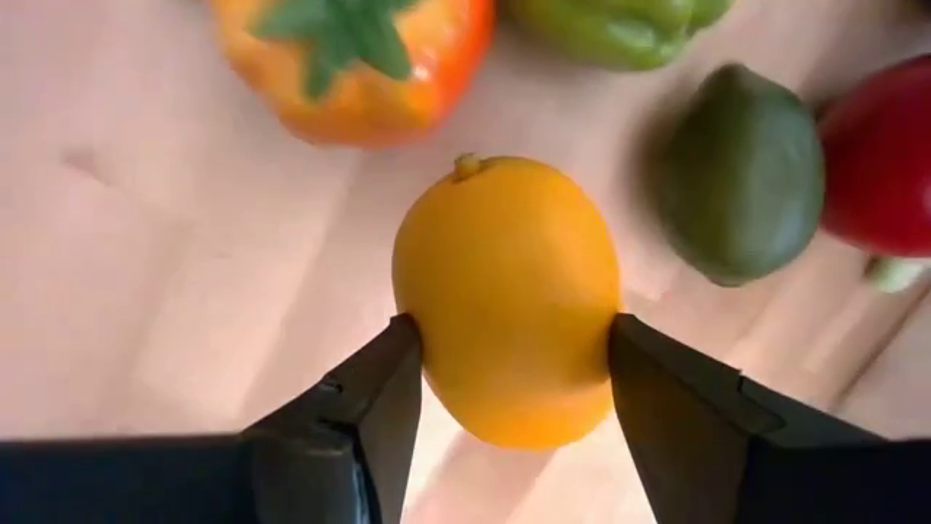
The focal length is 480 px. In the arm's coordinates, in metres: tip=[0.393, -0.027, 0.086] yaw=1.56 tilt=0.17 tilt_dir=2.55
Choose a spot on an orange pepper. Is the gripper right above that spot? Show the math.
Orange pepper: at (349, 58)
Going straight down, the gripper lands at: (510, 344)
Offset right in the picture ~ -0.037 m
Offset up in the picture ~ 0.066 m
Picture right, in the arm's axes = (cos(yaw), sin(yaw)) = (cos(1.56), sin(1.56)) = (0.011, 1.000)
Picture up, in the arm's axes = (-sin(yaw), cos(yaw)) = (-1.000, 0.011)
Move = offset right * picture right + offset up * picture up = -0.037 * (0.011, 1.000) + 0.066 * (-1.000, 0.011) = (-0.066, -0.036) m
Target = tip + move = (0.393, -0.027) + (-0.066, -0.036) = (0.327, -0.063) m
Distance to move = sqrt((-0.066)**2 + (-0.036)**2) = 0.075 m
Lined up (within 0.02 m)? 0.075 >= 0.02, so no
